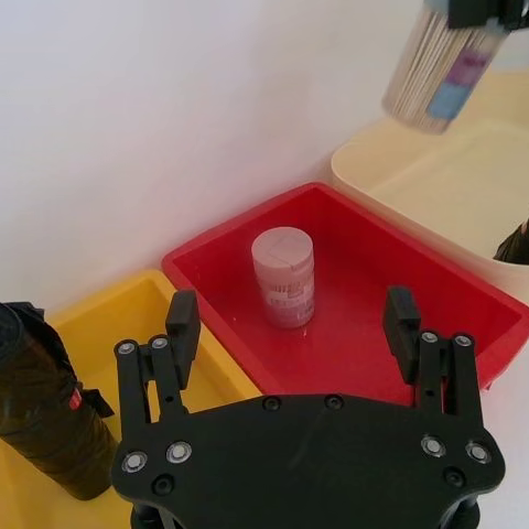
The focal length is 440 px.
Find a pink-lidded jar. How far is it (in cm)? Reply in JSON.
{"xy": [283, 250], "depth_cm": 34.2}
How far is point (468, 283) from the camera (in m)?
0.320
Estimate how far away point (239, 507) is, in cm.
9.5
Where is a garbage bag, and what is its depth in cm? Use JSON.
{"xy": [4, 360], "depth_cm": 19.3}
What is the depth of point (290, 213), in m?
0.424
